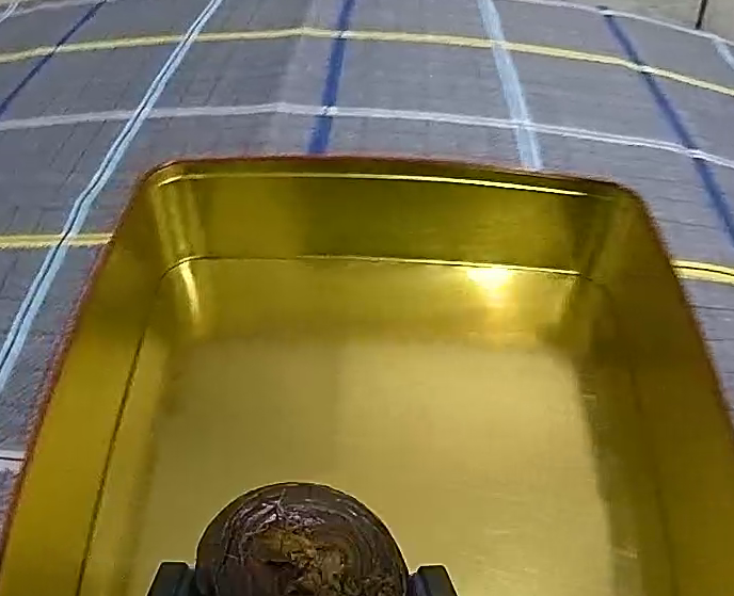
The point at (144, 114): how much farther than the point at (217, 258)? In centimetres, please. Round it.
9
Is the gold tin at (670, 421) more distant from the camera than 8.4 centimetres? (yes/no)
Yes
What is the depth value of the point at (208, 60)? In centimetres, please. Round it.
39
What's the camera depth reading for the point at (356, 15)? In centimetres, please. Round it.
44
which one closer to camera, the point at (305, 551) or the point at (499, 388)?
point at (305, 551)
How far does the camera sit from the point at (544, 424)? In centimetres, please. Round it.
21
